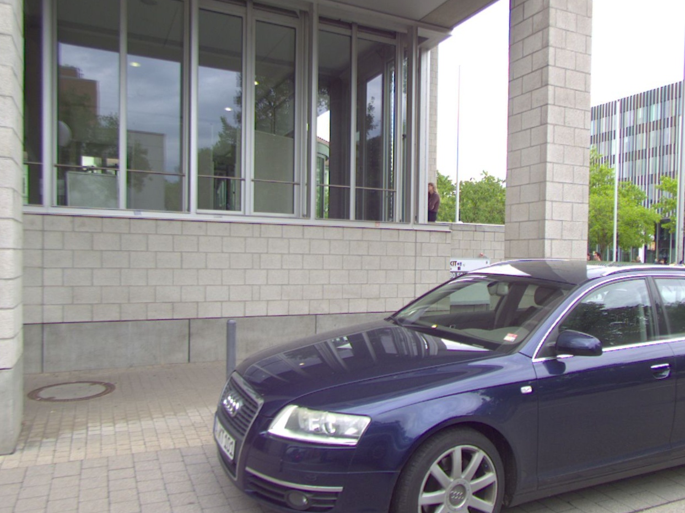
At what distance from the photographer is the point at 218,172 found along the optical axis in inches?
339

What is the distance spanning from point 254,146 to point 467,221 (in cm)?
567

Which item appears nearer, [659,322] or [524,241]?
[659,322]

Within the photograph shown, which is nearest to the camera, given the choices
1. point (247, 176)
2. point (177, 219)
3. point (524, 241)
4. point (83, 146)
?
point (524, 241)

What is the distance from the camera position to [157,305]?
667 centimetres

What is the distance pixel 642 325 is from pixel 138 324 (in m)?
5.36

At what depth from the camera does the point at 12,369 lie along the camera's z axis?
19.8ft

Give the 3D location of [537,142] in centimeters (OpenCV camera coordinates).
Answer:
(213, -120, 597)

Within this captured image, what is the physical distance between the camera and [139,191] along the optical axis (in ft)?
26.8

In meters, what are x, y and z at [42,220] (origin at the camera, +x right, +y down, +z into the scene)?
(-3.34, -0.38, 6.15)

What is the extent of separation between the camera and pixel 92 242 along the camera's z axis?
638 cm

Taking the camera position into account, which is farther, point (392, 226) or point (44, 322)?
point (392, 226)

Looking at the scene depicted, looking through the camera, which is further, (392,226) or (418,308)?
(392,226)

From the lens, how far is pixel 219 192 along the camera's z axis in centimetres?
758

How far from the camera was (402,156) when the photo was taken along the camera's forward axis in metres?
8.61

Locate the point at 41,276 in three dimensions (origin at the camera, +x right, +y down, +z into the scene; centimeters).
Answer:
(-336, 22, 615)

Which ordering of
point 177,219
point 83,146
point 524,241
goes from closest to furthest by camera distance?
point 524,241 → point 177,219 → point 83,146

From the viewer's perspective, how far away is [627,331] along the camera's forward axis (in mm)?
3773

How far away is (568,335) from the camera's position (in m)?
4.26

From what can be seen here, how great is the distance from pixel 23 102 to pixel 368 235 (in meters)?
4.63

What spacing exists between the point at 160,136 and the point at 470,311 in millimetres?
5624

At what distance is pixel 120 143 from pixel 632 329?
6.00 m

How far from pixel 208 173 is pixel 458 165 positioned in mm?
18995
